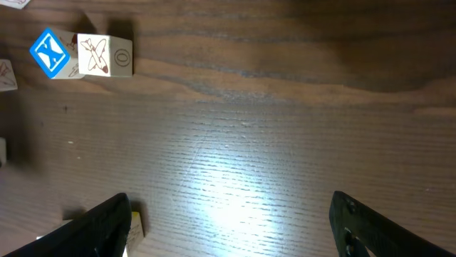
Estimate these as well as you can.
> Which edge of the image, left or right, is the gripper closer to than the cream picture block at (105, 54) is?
right
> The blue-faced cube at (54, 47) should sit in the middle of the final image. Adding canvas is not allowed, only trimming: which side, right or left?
right
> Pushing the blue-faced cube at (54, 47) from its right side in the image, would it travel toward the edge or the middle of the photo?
the edge
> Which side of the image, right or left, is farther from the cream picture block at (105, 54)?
right
